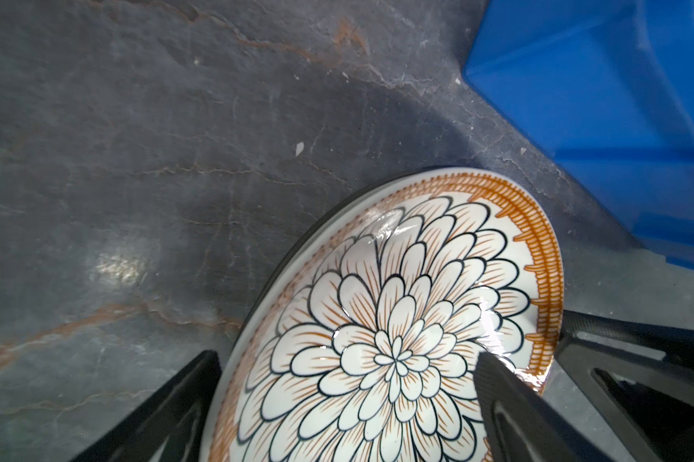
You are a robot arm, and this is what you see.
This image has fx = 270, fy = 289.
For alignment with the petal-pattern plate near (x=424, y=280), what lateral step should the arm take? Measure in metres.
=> 0.046 to the right
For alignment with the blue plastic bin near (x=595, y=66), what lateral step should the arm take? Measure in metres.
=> 0.104 to the right
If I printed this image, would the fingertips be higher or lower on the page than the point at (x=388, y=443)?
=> higher
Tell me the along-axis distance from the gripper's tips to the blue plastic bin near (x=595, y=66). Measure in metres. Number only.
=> 0.061
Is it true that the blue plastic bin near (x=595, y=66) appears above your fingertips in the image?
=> yes
